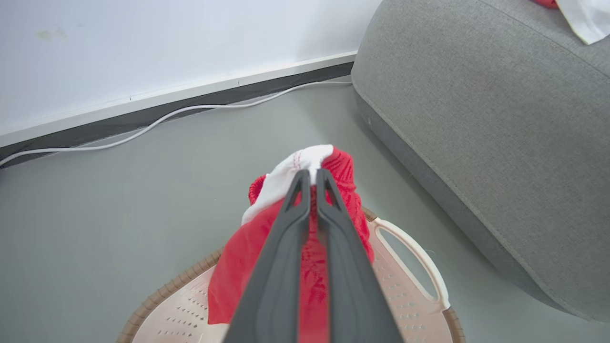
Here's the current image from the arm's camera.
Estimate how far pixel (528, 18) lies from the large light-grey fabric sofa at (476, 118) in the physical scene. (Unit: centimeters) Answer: 11.5 cm
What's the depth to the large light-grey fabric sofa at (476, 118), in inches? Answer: 11.0 in
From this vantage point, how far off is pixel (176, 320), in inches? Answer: 8.3 in
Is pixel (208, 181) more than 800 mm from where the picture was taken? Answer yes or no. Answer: no
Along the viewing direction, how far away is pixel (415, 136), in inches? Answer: 14.3 in
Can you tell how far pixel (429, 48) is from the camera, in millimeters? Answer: 303 mm
